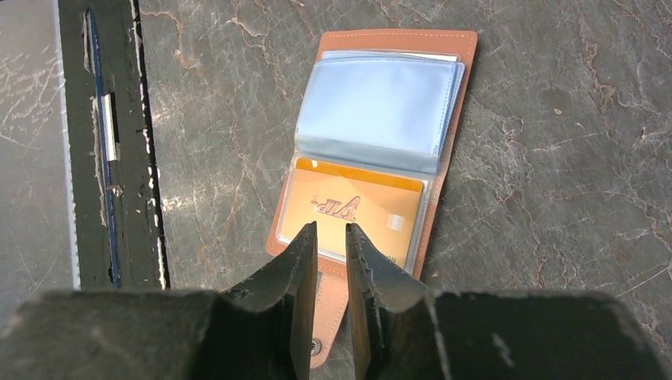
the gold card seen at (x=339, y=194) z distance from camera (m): 0.213
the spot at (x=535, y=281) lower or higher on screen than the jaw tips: lower
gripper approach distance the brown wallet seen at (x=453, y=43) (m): 0.106
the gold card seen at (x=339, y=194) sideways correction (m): right by 0.005
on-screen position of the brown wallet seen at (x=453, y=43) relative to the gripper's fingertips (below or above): above
